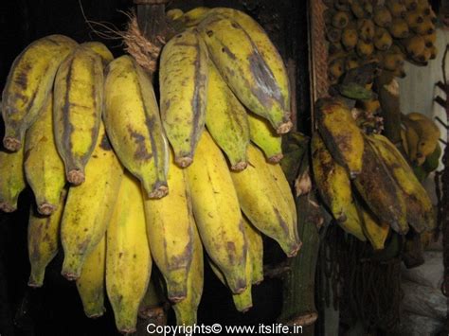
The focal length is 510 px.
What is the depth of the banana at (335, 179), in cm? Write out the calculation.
Edges: (316, 132), (343, 229)
Actual size ≈ 19.8 cm
Size in pixels = √((343 − 316)² + (229 − 132)²) = 101 px
Distance = focal length × actual size / size in pixels = 510 × 19.8 / 101 = 100.0 cm
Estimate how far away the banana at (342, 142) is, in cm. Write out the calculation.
Edges: (321, 97), (360, 172)
Actual size ≈ 16.0 cm
Size in pixels = √((360 − 321)² + (172 − 97)²) = 85 px
Distance = focal length × actual size / size in pixels = 510 × 16.0 / 85 = 96.0 cm
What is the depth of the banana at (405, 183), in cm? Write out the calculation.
Edges: (380, 134), (429, 231)
Actual size ≈ 21.0 cm
Size in pixels = √((429 − 380)² + (231 − 134)²) = 109 px
Distance = focal length × actual size / size in pixels = 510 × 21.0 / 109 = 98.3 cm
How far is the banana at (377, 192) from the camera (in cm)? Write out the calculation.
Edges: (363, 155), (408, 229)
Actual size ≈ 16.0 cm
Size in pixels = √((408 − 363)² + (229 − 155)²) = 87 px
Distance = focal length × actual size / size in pixels = 510 × 16.0 / 87 = 93.8 cm
